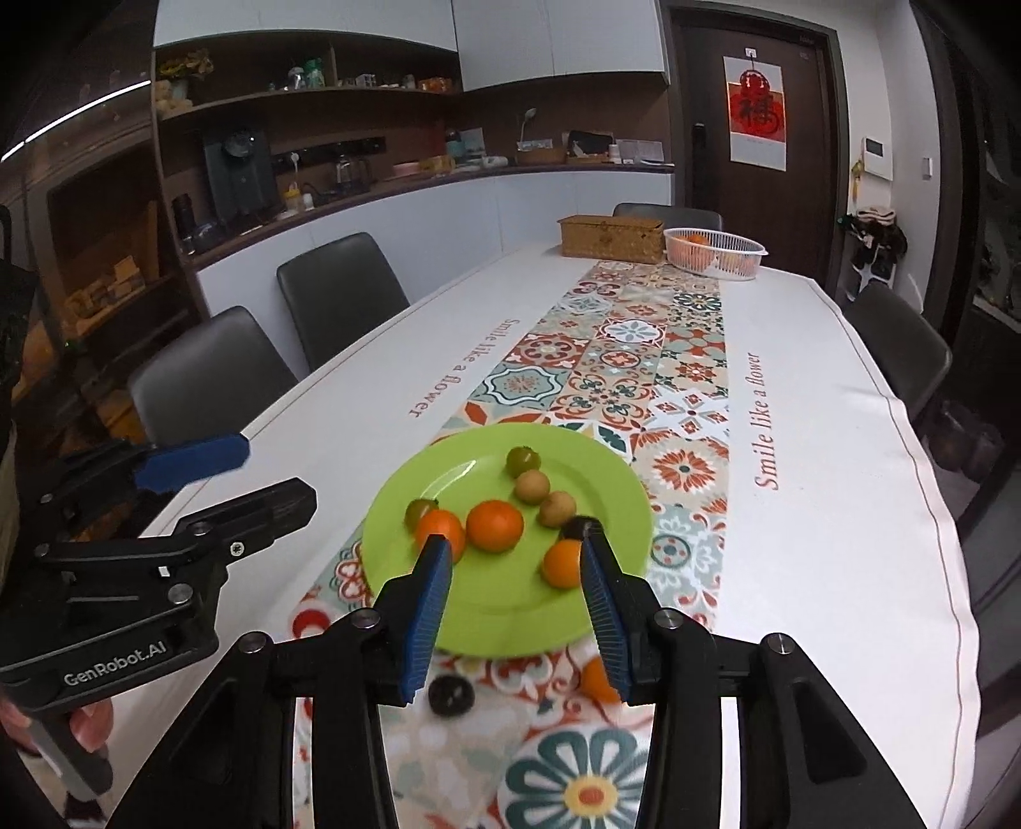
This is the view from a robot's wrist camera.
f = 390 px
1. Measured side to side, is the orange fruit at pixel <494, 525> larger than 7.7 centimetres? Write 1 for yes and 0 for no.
0
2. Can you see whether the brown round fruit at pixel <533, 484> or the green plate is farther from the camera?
the brown round fruit
